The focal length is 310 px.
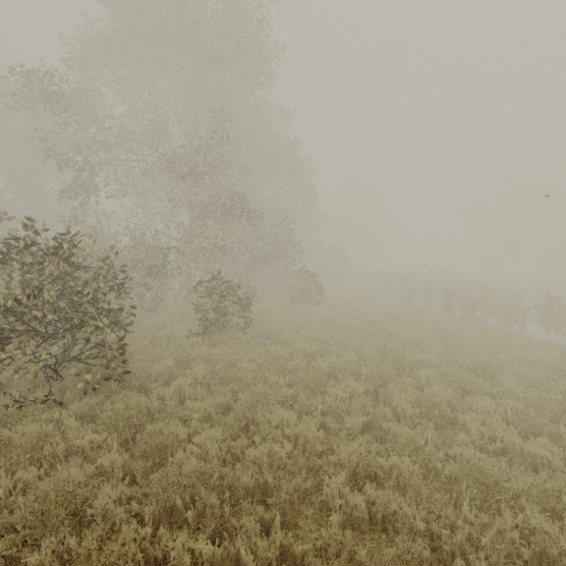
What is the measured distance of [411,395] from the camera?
254 inches

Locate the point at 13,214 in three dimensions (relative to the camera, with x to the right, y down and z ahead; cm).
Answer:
(-1871, -474, 2158)

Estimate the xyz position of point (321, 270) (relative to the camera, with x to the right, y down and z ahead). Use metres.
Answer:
(3.61, -1.15, 29.25)

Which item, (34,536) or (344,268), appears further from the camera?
(344,268)

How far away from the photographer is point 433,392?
23.2 ft

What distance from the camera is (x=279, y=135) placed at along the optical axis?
2083cm

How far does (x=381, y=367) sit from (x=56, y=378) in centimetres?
779

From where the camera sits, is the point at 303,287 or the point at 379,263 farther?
the point at 379,263

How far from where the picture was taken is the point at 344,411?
20.1 feet

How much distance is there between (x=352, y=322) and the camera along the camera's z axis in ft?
43.5

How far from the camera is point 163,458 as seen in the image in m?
4.90

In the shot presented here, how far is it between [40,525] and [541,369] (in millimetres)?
10931

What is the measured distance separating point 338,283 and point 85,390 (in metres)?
26.5

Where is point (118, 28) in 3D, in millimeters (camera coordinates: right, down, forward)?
(-7680, -11852, 14328)

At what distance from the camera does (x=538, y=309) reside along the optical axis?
49.8 feet

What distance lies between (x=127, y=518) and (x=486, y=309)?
16.9 metres

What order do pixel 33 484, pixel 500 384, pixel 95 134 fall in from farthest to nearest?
pixel 95 134
pixel 500 384
pixel 33 484

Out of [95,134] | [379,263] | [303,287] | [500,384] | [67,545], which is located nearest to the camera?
[67,545]

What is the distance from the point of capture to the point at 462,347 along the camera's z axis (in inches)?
428

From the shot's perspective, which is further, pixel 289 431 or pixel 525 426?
pixel 525 426

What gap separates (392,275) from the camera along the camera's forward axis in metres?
24.4
